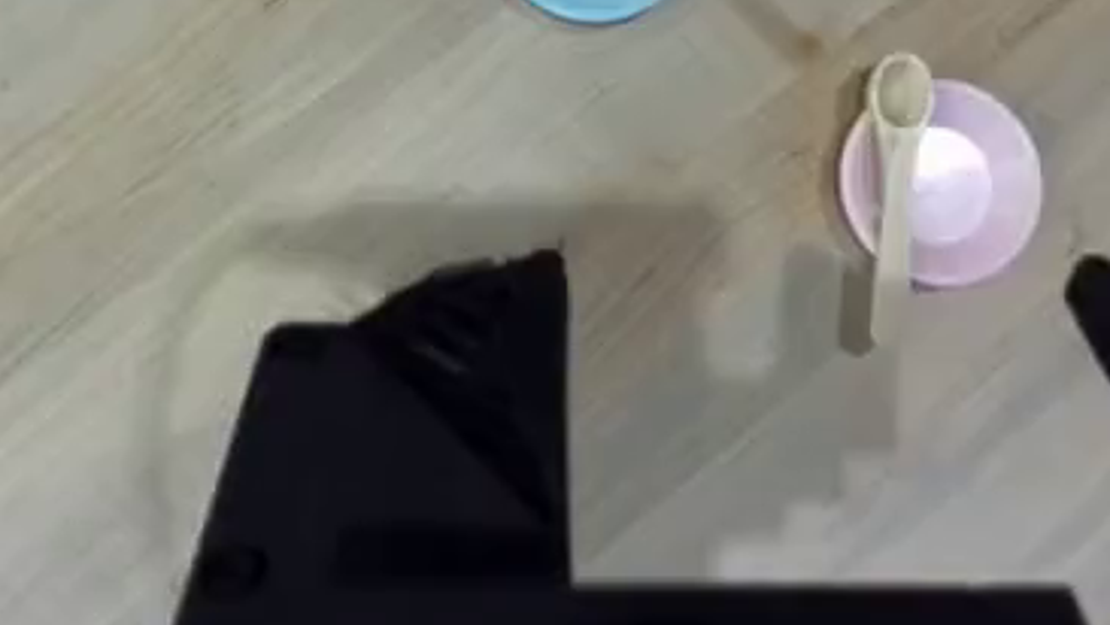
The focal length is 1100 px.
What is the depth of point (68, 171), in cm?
40.5
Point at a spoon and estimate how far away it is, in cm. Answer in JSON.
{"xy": [899, 95], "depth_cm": 42.4}
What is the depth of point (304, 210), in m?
0.410
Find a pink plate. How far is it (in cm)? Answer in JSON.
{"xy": [981, 177], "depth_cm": 42.9}
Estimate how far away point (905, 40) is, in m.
0.440
